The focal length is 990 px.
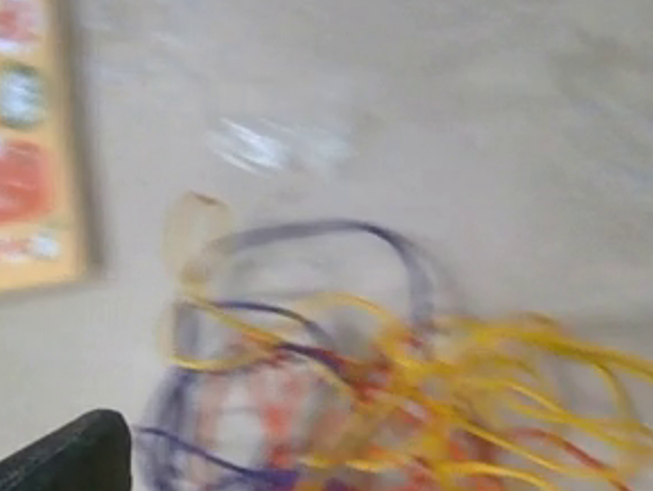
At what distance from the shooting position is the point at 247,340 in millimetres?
309

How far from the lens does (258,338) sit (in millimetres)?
308

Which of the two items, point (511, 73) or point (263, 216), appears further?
point (263, 216)

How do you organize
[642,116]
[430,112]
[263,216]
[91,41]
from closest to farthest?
[642,116]
[430,112]
[263,216]
[91,41]

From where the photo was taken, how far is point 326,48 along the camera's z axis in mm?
302

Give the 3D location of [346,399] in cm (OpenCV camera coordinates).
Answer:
(0.7, 4.6, 29.5)

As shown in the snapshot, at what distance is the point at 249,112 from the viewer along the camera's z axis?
312mm

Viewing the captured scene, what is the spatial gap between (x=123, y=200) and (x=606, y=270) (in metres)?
0.158

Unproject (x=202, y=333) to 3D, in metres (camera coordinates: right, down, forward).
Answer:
(-0.039, 0.028, 0.316)

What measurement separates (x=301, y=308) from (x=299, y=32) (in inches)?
3.29

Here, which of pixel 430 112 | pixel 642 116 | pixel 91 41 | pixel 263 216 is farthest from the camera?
pixel 91 41

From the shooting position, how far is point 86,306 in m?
0.334

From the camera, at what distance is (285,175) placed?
1.004ft

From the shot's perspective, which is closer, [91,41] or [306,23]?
[306,23]

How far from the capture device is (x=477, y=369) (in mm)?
279

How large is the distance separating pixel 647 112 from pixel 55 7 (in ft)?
0.631

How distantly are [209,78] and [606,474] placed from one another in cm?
17.1

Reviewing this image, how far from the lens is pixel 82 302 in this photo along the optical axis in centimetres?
33.5

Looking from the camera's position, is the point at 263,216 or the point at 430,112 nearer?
the point at 430,112

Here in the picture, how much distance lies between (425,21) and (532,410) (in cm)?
11.6

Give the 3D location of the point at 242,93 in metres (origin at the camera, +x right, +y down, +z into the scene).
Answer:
(-0.025, -0.046, 0.313)

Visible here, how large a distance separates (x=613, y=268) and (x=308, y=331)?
0.308ft

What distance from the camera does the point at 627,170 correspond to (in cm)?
26.4
